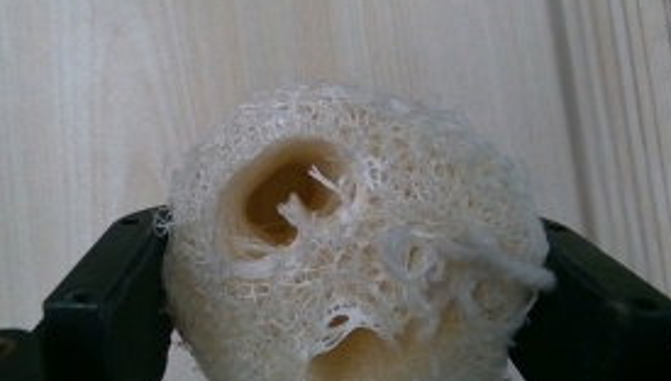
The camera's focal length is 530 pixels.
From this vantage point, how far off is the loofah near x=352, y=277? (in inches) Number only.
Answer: 2.8
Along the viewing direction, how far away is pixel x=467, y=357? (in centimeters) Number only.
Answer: 7.3
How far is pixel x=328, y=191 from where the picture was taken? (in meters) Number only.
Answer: 0.074
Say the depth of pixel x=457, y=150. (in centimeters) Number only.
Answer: 7.2
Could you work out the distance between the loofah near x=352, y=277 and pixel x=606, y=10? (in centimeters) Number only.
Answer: 15.6
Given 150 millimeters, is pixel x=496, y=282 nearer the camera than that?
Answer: Yep
